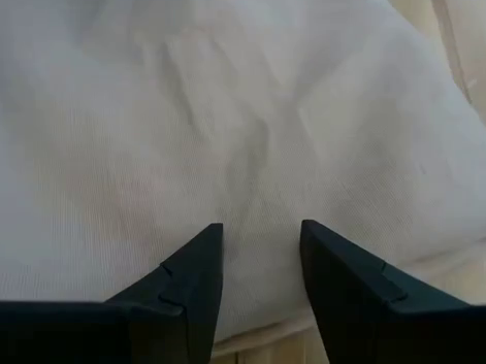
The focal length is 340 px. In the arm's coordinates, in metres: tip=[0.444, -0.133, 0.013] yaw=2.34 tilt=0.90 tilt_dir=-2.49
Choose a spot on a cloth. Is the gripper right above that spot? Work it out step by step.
Cloth: at (209, 127)
Going straight down, the gripper lands at: (260, 247)
Offset right in the image ≈ -0.020 m
Offset up in the image ≈ 0.047 m
Image right, in the arm's axes = (cos(yaw), sin(yaw)) = (cos(2.34), sin(2.34)) = (-0.696, 0.718)
Image up, in the arm's axes = (-sin(yaw), cos(yaw)) = (-0.718, -0.696)
Move = offset right × image right + offset up × image up = -0.020 × (-0.696, 0.718) + 0.047 × (-0.718, -0.696) = (-0.020, -0.047) m
Goal = tip + move = (0.444, -0.133) + (-0.020, -0.047) = (0.424, -0.180) m
Length of the move = √((-0.020)² + (-0.047)²) = 0.051 m
Lined up (within 0.02 m)? 0.051 ≥ 0.02, so no
